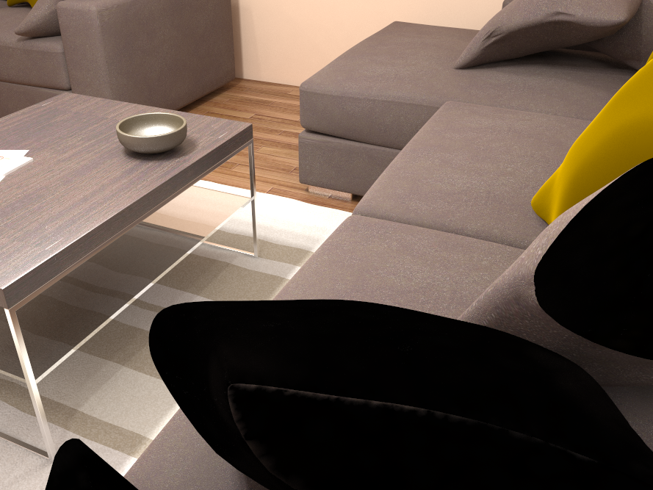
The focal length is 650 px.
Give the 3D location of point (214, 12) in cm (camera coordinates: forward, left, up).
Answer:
(396, 69, 143)

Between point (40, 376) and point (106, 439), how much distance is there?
0.94 feet

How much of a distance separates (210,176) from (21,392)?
154 cm

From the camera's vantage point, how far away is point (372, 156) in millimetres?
2799

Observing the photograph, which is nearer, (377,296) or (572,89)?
(377,296)

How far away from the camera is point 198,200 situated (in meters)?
2.40

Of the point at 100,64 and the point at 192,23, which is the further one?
the point at 192,23

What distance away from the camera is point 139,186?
185 centimetres

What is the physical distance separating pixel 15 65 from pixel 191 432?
9.89 feet

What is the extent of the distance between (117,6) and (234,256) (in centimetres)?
154

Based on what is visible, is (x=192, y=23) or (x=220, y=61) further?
(x=220, y=61)

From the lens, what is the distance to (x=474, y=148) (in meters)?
2.05

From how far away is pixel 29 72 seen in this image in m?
3.40

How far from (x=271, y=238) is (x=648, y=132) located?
1.69 m

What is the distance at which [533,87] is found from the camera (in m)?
2.58

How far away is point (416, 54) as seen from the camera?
2.95 m

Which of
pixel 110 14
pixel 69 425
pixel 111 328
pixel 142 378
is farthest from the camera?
pixel 110 14

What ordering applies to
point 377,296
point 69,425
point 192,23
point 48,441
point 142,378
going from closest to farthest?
point 377,296 → point 48,441 → point 69,425 → point 142,378 → point 192,23

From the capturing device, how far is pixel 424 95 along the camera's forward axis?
102 inches

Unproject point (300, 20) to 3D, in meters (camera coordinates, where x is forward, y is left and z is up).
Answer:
(4.21, 0.17, 1.46)

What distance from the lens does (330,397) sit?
1125 mm

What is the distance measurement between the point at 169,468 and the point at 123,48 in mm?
2763

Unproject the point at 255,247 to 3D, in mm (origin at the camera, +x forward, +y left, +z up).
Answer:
(2532, 275, -11)
